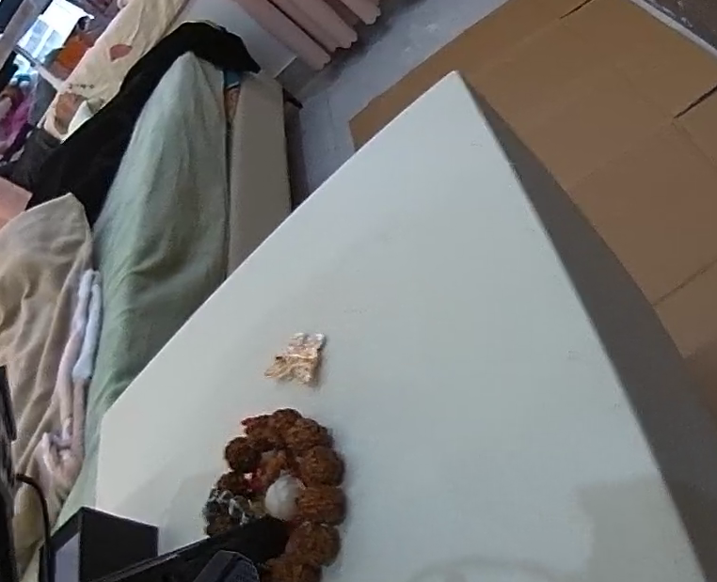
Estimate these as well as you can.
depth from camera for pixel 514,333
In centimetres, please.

20.9 centimetres

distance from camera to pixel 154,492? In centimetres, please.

37.9 centimetres

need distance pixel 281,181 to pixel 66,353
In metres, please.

0.702 metres

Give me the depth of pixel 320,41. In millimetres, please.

1610 millimetres

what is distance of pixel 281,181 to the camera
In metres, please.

1.265 metres

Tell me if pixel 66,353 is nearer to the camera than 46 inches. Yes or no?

Yes

